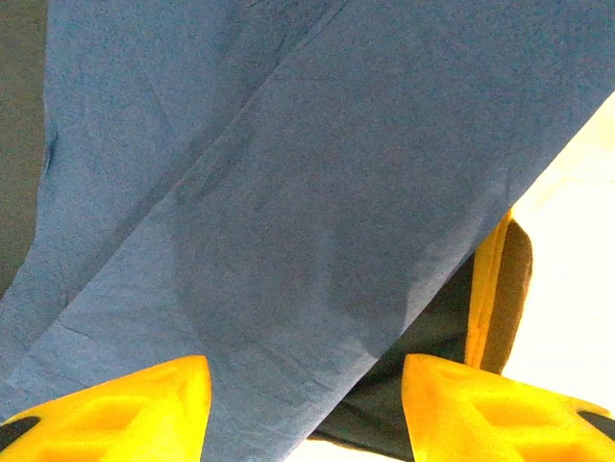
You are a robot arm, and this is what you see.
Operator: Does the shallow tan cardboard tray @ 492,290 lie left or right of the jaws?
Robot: right
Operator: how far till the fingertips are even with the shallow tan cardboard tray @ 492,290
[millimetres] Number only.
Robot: 6
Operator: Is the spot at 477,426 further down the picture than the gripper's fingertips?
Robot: yes
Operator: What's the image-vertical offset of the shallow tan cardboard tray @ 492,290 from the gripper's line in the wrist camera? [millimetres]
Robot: up by 21
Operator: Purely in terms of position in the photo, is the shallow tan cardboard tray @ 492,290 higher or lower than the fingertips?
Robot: higher
